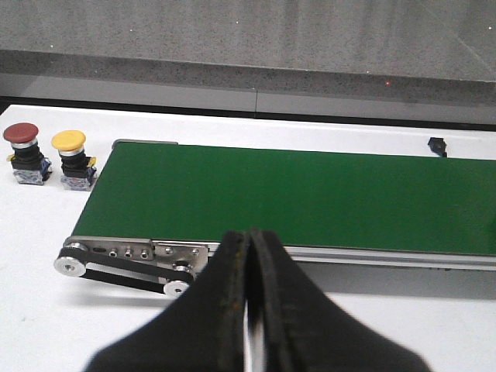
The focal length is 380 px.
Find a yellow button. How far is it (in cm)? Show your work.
Pixel: (67, 139)
Opposite edges: (52, 140), (84, 140)
Apparent size = 84 - 52 = 32 px
Physical size ~ 3.7 cm
Depth = focal length * physical size / apparent size = 380 * 3.7 / 32 = 43.9 cm
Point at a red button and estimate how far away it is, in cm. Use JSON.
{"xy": [21, 132], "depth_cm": 46.5}
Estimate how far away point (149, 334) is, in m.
0.065
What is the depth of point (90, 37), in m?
0.645
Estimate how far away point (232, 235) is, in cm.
11.5
